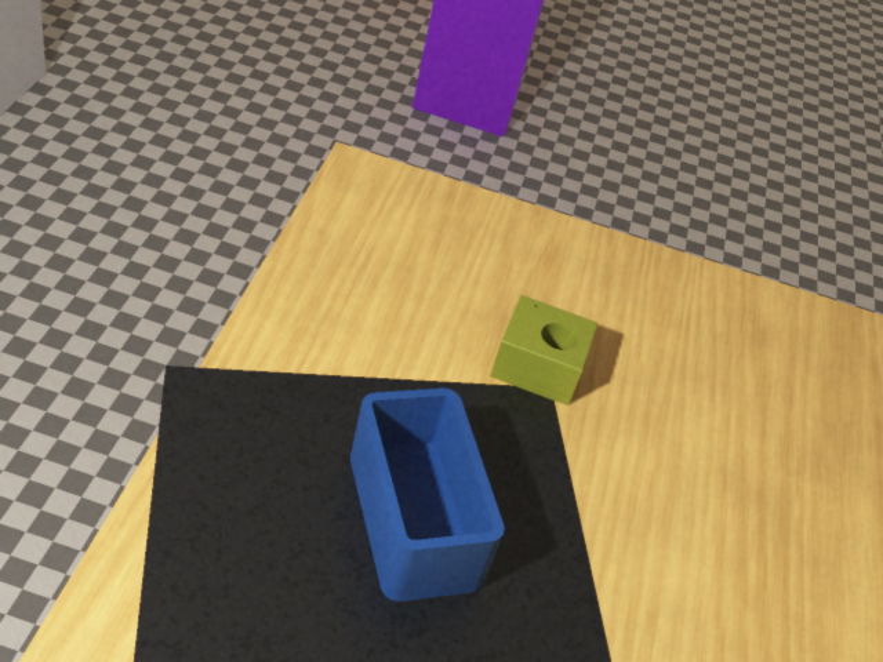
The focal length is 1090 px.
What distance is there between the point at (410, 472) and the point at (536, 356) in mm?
148

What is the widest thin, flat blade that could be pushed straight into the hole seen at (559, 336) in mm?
32

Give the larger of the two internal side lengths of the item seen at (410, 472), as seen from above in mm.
121

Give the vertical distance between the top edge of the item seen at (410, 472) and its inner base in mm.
57

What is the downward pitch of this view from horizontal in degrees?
44

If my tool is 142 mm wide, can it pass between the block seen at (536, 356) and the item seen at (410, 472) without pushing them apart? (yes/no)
no

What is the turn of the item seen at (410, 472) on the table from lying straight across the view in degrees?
76

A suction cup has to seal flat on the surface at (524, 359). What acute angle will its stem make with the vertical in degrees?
90

